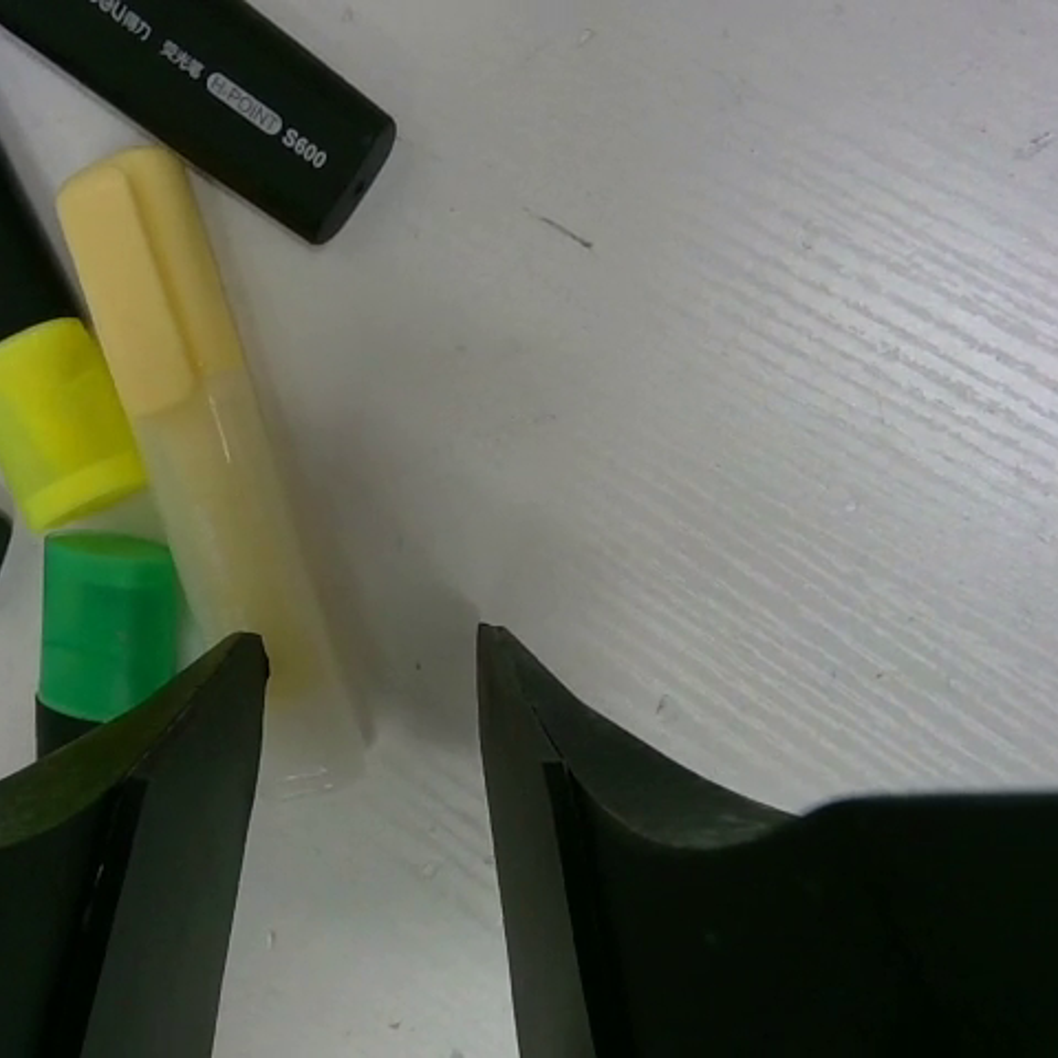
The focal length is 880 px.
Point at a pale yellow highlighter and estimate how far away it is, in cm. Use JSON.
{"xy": [128, 214], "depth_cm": 14.0}
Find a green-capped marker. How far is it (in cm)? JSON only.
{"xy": [111, 585], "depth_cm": 15.6}
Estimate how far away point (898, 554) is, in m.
0.137
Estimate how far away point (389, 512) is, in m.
0.156
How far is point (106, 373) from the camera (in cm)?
15.7
